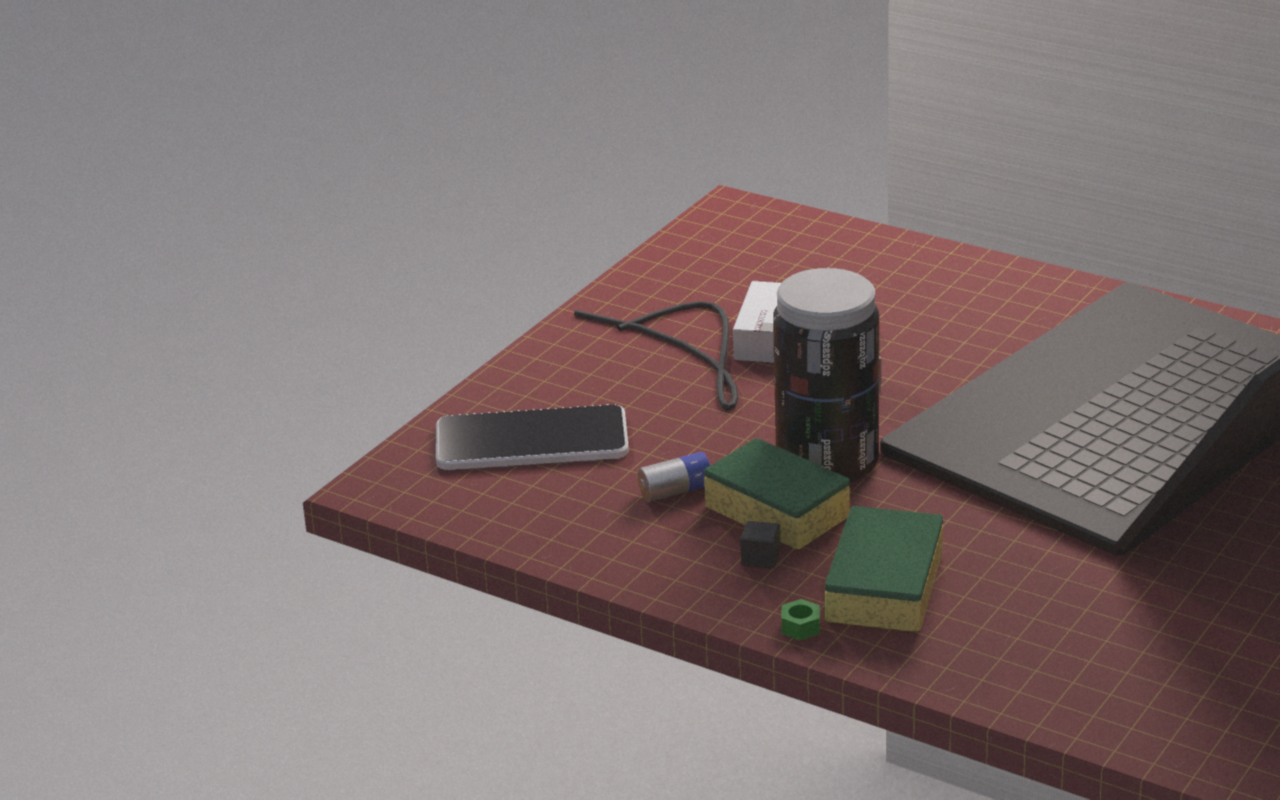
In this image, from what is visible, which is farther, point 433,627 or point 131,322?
point 131,322

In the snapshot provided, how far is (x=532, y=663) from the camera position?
3.328 metres

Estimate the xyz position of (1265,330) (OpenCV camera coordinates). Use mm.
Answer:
(496, -55, 2119)

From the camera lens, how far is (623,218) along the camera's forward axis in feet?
14.336

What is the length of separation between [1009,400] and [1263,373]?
341mm

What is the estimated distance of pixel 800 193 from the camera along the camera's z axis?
4.420 metres

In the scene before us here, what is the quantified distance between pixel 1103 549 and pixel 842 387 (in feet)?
0.716

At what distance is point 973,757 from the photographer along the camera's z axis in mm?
1735

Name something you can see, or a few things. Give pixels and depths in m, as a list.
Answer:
- laptop (1107, 418): 2.013 m
- cube (760, 544): 1.875 m

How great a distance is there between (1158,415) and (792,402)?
28.9 cm

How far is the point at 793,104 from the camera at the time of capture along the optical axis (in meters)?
4.723

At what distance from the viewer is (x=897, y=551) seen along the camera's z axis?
183.9 centimetres

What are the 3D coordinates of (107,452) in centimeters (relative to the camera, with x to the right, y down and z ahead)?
(-75.9, 7.5, 380.8)

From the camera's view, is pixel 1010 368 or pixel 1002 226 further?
pixel 1002 226

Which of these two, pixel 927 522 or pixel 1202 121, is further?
pixel 1202 121

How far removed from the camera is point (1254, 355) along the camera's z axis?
208.4 cm

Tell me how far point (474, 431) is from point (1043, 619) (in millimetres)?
479

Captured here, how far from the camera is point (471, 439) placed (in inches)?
80.19
